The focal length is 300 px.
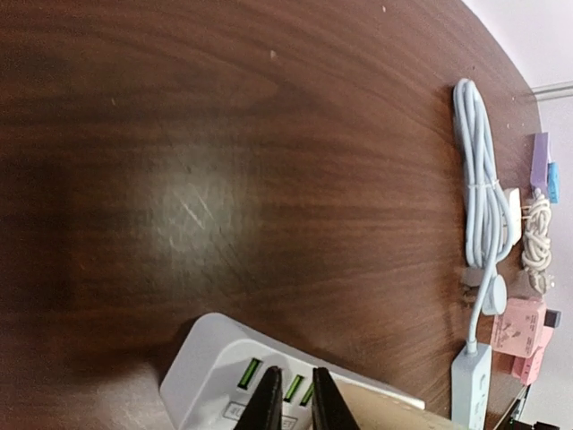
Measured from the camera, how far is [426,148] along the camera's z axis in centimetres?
20.5

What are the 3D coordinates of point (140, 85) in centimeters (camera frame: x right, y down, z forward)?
(-6.1, -5.4, 10.0)

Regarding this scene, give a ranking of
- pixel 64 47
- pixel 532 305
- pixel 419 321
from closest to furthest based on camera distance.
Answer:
pixel 64 47 < pixel 419 321 < pixel 532 305

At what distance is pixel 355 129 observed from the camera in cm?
16.3

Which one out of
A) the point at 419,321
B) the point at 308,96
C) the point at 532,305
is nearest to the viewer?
the point at 308,96

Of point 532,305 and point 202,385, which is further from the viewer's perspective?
point 532,305

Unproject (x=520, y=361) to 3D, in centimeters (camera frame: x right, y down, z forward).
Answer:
(39.7, 24.1, 38.7)

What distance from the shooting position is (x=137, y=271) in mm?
102

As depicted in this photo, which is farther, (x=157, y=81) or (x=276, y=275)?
(x=276, y=275)

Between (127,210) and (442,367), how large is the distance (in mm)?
274

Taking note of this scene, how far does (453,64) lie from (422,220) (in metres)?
0.175

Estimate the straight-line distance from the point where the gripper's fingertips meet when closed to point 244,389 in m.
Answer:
0.022

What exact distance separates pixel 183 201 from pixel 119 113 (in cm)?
4.3

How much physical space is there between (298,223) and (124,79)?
100 millimetres

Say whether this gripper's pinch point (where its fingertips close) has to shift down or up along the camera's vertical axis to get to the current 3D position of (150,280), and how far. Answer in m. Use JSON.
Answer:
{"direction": "up", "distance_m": 0.031}

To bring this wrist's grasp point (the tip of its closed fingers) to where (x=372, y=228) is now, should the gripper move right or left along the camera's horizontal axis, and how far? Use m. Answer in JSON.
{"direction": "right", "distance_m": 0.044}

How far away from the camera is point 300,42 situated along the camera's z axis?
0.141 metres

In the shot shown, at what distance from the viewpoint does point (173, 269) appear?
110 mm

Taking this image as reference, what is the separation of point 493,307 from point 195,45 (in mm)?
284

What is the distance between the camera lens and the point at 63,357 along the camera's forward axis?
0.273 feet

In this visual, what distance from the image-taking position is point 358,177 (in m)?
0.164

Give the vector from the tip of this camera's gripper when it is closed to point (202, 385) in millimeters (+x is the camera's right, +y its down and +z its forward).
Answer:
(-33, 3, -2)

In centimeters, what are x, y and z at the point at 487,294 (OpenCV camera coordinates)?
(16.7, 6.1, 22.0)

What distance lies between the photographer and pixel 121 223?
3.88 inches

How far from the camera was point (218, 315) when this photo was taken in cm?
11.7

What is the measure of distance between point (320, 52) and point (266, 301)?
0.438 ft
